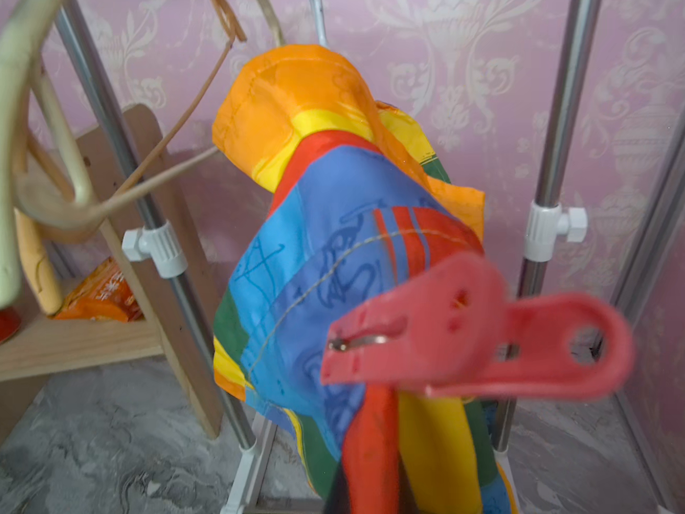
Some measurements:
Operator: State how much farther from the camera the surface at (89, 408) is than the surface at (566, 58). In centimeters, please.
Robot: 47.0cm behind.
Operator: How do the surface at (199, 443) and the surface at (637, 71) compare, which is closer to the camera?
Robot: The surface at (637, 71) is nearer the lens.
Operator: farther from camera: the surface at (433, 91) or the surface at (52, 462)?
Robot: It would be the surface at (52, 462).
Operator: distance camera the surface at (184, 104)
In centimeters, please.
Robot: It's about 60.7cm away.
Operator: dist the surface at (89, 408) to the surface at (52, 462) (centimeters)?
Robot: Close to 9.4cm.
